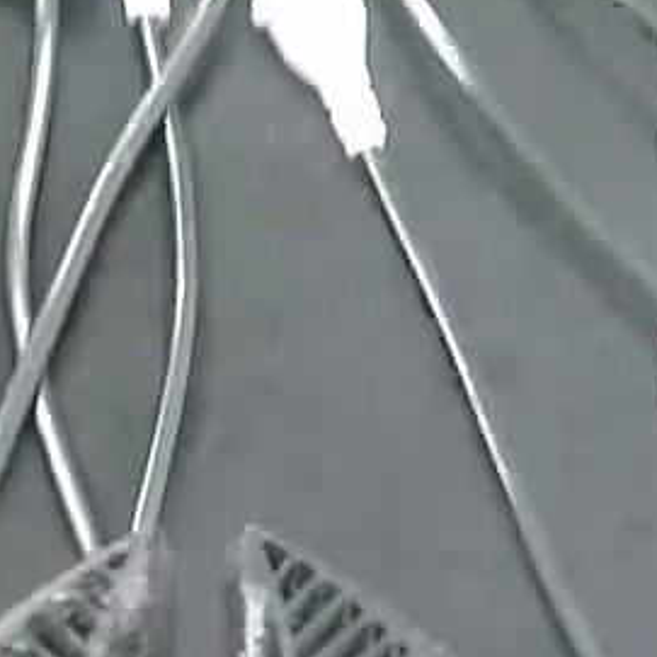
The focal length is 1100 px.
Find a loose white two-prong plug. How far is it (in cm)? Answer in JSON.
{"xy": [318, 25], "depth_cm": 23.9}
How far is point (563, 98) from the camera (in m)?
0.264
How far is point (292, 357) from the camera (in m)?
0.226
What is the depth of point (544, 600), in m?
0.229
